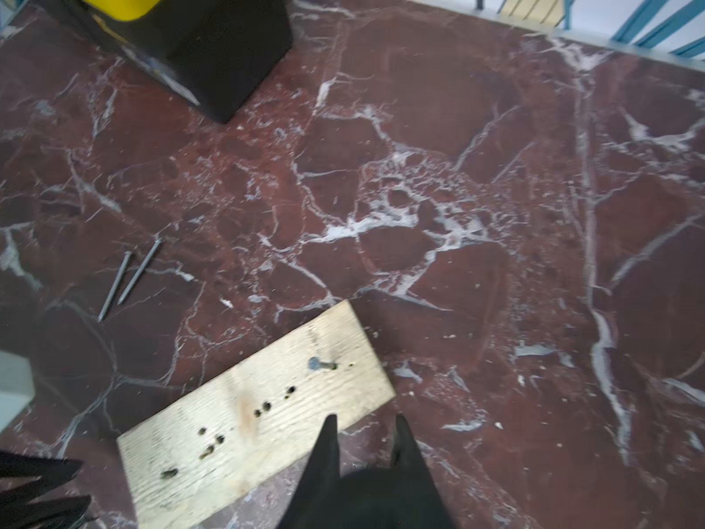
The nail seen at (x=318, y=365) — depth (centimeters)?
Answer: It's roughly 23.3 cm from the lens.
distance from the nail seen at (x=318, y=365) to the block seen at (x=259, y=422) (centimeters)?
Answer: 5.8 cm
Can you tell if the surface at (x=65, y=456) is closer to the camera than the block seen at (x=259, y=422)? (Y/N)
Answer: N
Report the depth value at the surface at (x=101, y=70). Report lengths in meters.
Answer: 0.387 m or so.
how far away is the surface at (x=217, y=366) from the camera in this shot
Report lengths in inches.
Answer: It's about 11.0 in away.
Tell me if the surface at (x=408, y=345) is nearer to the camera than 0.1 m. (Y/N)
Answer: N
